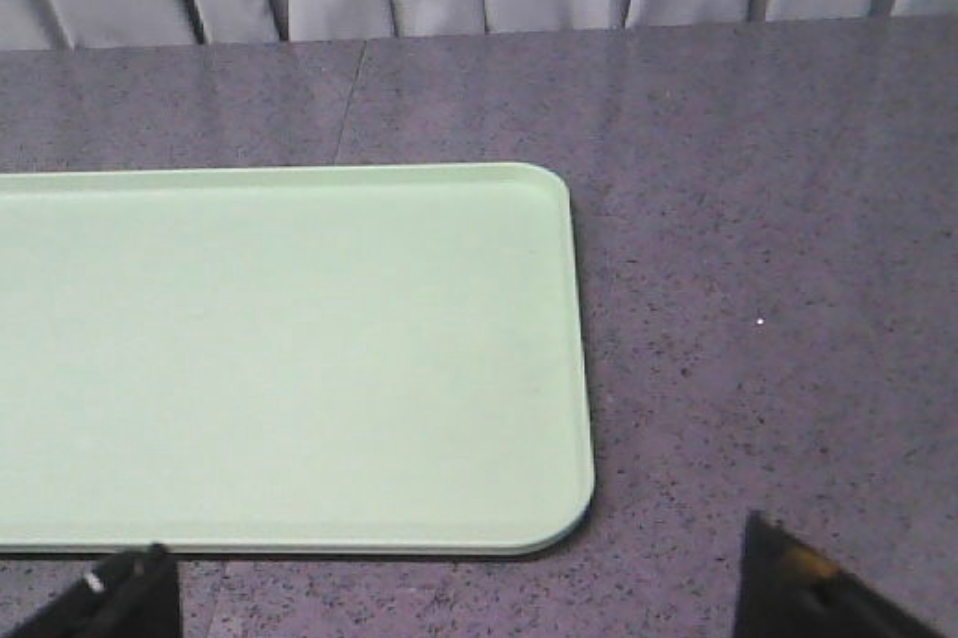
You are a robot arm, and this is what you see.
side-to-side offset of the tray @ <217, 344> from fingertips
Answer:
left by 109 millimetres
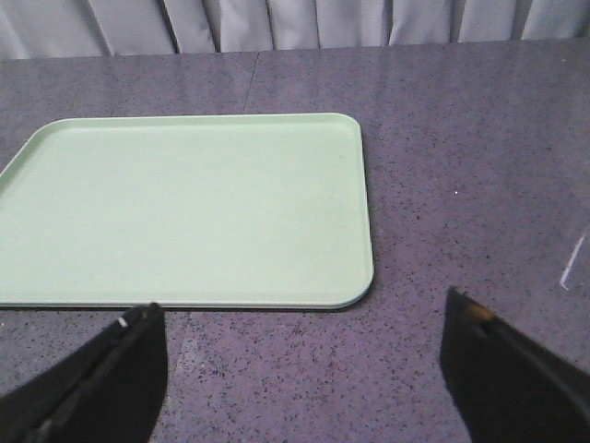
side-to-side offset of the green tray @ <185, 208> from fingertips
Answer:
left by 106 millimetres
